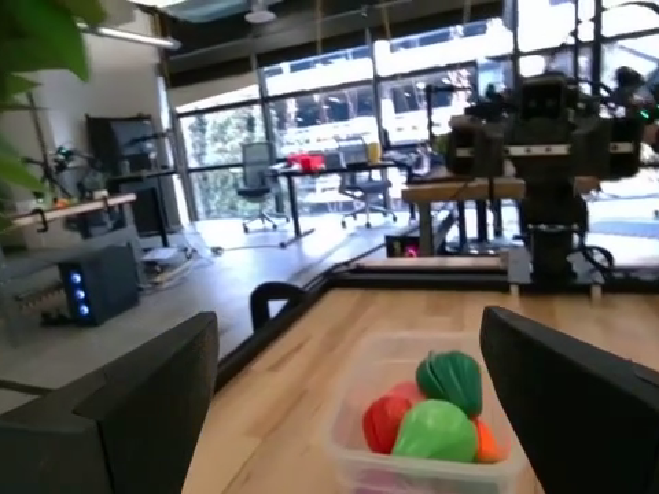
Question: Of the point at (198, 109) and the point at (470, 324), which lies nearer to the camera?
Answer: The point at (470, 324)

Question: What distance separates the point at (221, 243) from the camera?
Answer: 4.91 m

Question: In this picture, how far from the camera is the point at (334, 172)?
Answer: 4.46 m

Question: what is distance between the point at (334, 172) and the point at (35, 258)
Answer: 2.71 m

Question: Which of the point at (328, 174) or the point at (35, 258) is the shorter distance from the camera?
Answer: The point at (35, 258)

